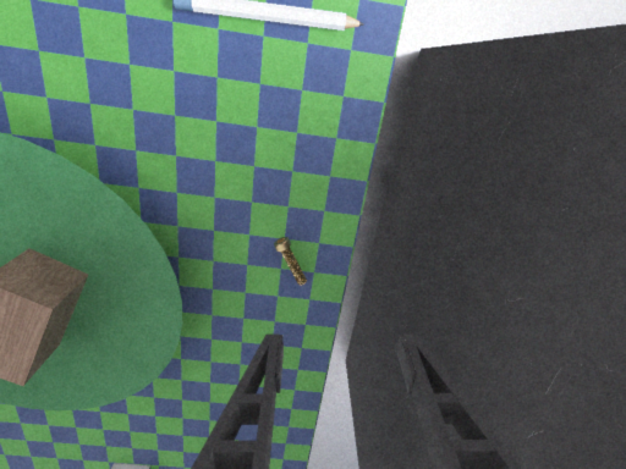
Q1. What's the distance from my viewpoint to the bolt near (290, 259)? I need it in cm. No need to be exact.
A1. I'd estimate 27 cm.

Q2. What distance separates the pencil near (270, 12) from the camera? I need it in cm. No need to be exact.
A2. 20 cm or so.

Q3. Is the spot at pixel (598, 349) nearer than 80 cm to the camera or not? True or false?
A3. true

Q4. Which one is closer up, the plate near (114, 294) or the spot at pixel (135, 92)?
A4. It's the spot at pixel (135, 92).

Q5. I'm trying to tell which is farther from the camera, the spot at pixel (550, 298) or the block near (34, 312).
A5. The spot at pixel (550, 298), I'd say.

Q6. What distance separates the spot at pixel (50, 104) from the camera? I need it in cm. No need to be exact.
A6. Close to 23 cm.

